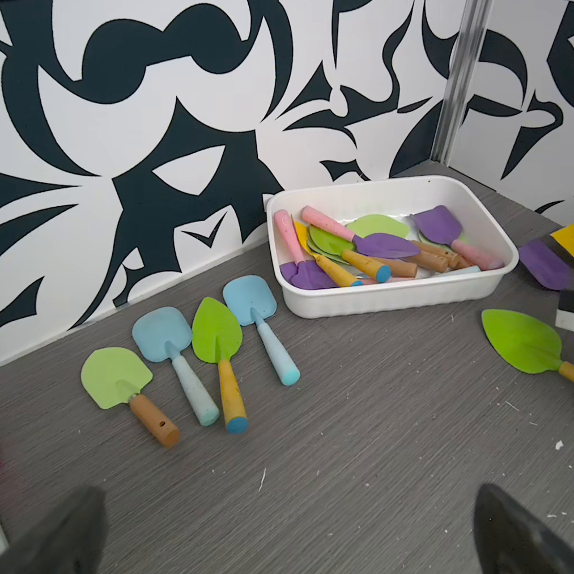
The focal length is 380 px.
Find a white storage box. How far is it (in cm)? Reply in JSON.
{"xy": [400, 197], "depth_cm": 70.8}
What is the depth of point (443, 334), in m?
0.539
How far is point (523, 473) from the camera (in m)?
0.413
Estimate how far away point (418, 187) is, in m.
0.699
